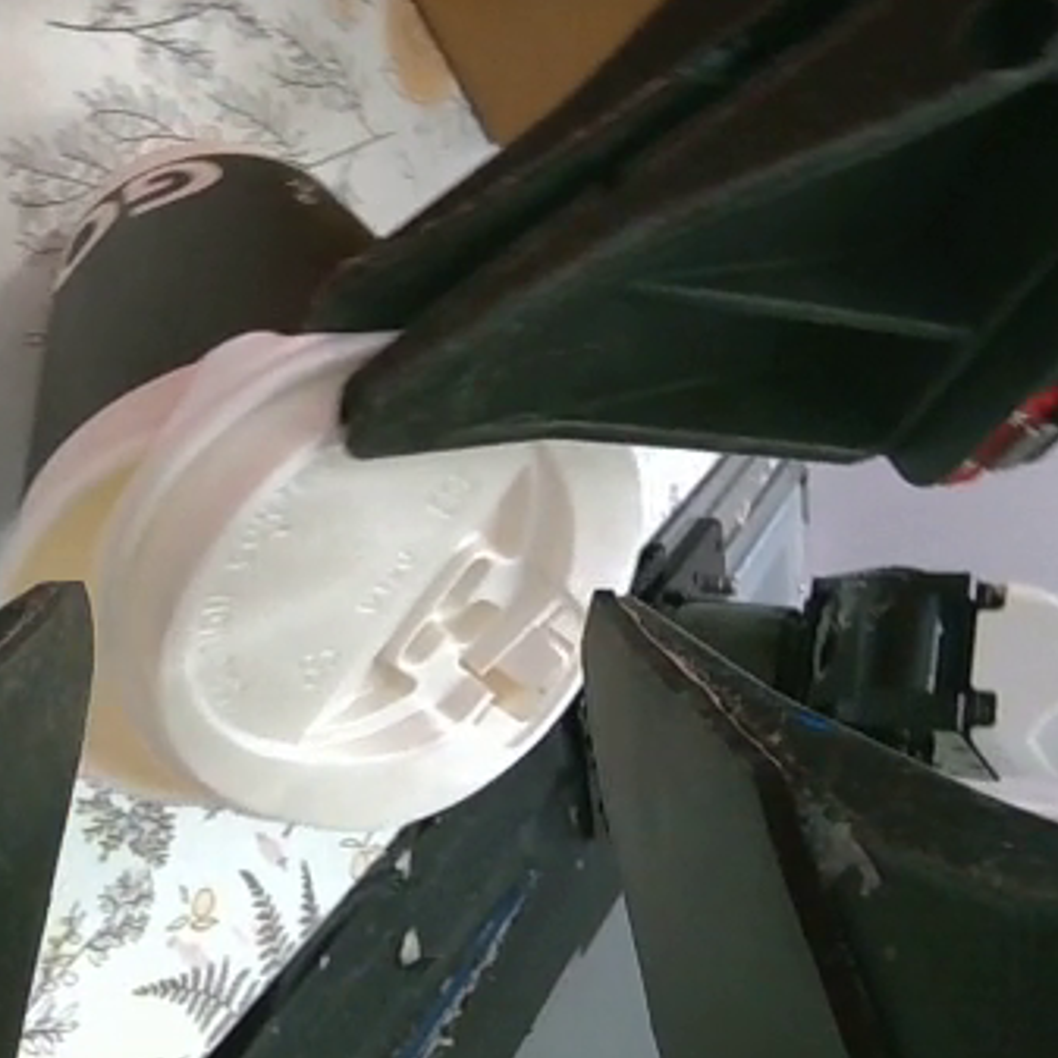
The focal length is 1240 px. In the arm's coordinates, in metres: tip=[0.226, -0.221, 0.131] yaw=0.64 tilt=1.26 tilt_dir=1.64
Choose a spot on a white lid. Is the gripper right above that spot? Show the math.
White lid: at (343, 642)
Going straight down, the gripper lands at: (231, 610)
Offset right in the image ≈ 0.021 m
Offset up in the image ≈ -0.006 m
Image right, in the arm's axes = (cos(yaw), sin(yaw)) = (cos(0.64), sin(0.64)) = (0.802, 0.597)
Image up, in the arm's axes = (-sin(yaw), cos(yaw)) = (-0.597, 0.802)
Move = offset right × image right + offset up × image up = 0.021 × (0.802, 0.597) + (-0.006) × (-0.597, 0.802) = (0.020, 0.008) m
Target = tip + move = (0.226, -0.221) + (0.020, 0.008) = (0.246, -0.213) m
Length of the move = √(0.020² + 0.008²) = 0.022 m
Lined up (within 0.02 m)? 0.022 ≥ 0.02, so no
